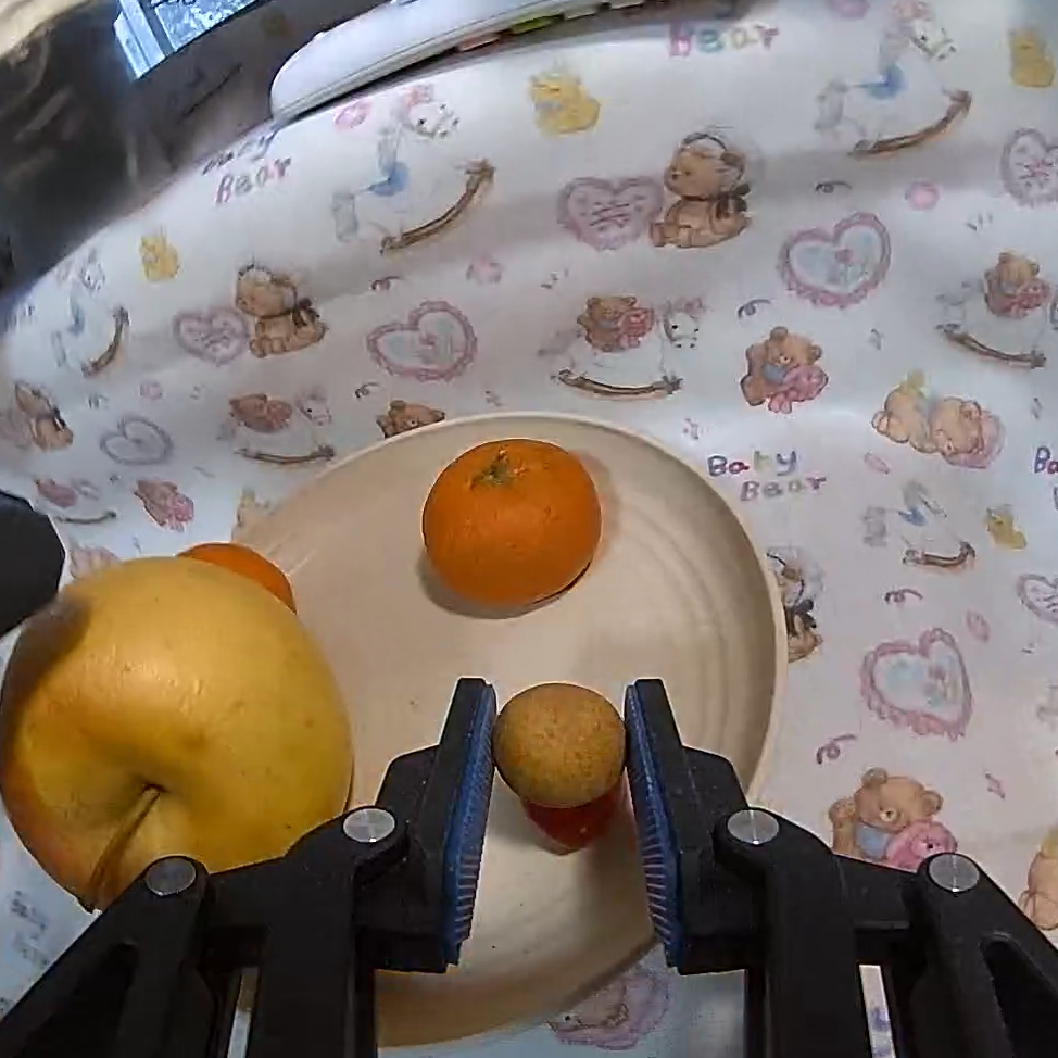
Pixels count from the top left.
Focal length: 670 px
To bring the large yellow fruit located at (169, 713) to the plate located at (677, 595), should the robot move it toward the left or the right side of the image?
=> right
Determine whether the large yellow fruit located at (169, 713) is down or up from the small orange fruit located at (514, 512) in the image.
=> down
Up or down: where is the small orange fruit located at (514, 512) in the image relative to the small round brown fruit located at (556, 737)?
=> up
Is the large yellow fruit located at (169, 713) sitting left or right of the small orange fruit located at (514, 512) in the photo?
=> left
